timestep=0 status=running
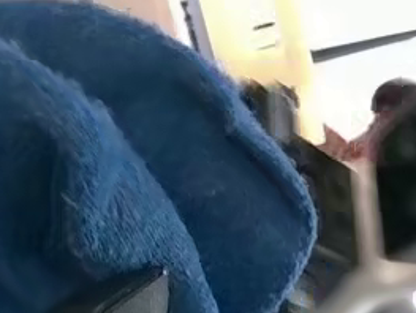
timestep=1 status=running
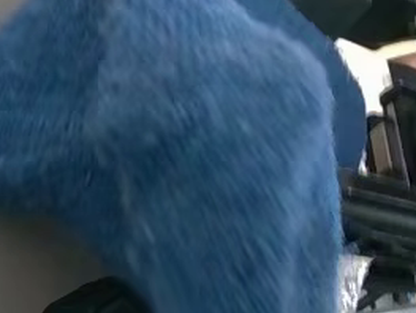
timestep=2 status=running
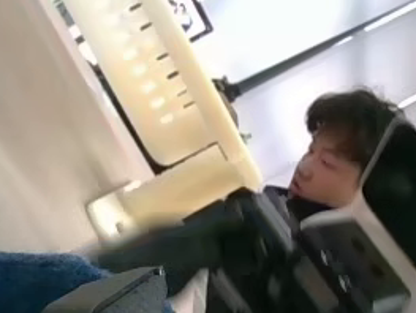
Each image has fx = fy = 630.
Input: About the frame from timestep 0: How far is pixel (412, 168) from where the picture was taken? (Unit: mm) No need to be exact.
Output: ~161 millimeters
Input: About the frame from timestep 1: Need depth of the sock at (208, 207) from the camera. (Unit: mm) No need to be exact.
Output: ~72 millimeters
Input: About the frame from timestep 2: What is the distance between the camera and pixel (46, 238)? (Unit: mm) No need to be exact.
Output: ~289 millimeters
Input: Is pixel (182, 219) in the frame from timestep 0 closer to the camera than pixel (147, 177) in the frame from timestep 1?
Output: No
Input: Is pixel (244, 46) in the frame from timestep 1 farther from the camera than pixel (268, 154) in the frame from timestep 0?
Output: No
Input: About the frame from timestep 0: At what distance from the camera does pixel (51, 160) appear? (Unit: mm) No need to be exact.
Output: ~94 millimeters
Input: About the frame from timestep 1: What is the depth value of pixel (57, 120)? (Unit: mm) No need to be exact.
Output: ~81 millimeters
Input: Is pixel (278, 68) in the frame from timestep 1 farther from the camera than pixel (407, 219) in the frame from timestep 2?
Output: No
